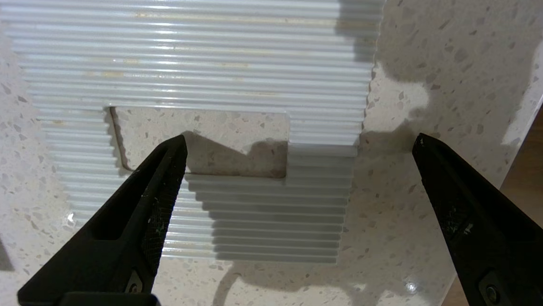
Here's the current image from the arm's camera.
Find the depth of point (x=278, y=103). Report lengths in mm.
119 mm
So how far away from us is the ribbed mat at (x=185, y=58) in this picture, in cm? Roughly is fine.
11 cm
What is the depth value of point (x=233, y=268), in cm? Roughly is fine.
16 cm
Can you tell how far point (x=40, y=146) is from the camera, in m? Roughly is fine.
0.13 m
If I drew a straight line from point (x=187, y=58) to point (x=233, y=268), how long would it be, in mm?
106 mm
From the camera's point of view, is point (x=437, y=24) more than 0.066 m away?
yes
